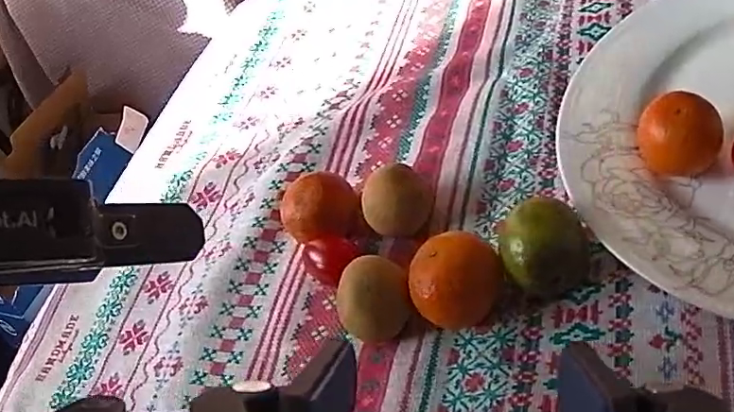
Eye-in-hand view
1. I need the green round fruit at x=544, y=246 at the red cherry tomato at x=329, y=260. Do I move it left or right in the picture?
left
2. Quick one: the green round fruit at x=544, y=246 wider than 4 centimetres? Yes or no?
no
